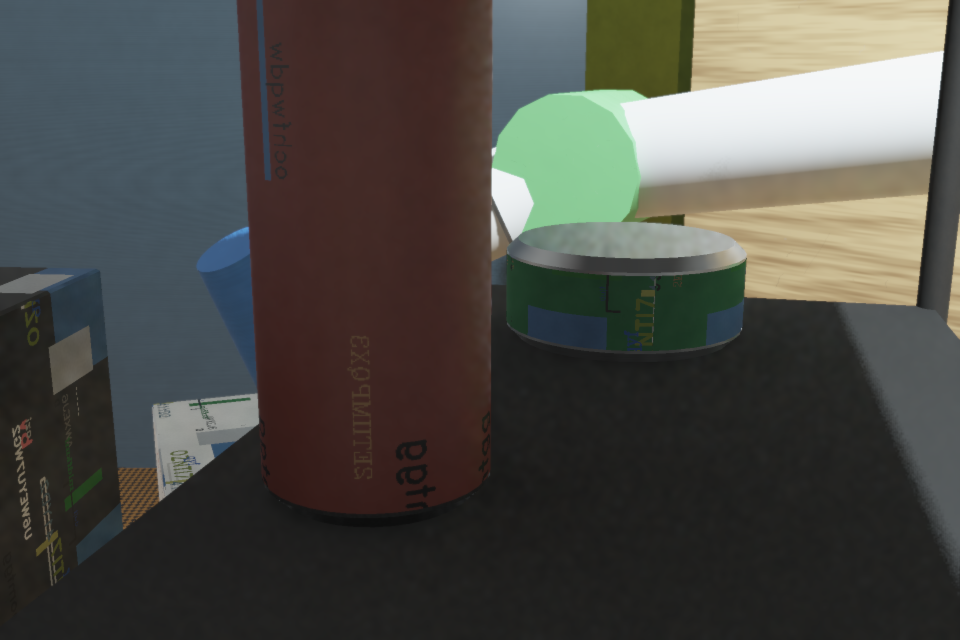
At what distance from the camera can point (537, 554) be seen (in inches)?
8.33

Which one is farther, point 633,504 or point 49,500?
point 49,500

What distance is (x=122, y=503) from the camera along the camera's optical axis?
8.224 feet

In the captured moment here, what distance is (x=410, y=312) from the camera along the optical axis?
21.0 centimetres

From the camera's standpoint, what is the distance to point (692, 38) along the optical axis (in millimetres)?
2304

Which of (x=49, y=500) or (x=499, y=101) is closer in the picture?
(x=49, y=500)

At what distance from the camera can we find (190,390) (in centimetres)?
267.0

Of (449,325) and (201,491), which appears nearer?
(449,325)

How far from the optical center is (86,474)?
29.7cm

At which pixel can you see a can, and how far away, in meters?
(625, 290), 0.335 meters

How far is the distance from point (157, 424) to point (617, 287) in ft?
0.90

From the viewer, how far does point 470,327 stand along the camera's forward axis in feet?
0.72

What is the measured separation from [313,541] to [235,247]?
510mm

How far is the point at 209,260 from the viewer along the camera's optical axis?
2.300 ft

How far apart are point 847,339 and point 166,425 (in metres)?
0.32

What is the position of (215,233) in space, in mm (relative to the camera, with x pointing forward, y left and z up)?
(2569, 653, 214)

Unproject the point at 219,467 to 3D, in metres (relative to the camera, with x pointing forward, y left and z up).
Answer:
(0.256, 0.064, -0.036)

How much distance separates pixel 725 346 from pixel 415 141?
7.66 inches
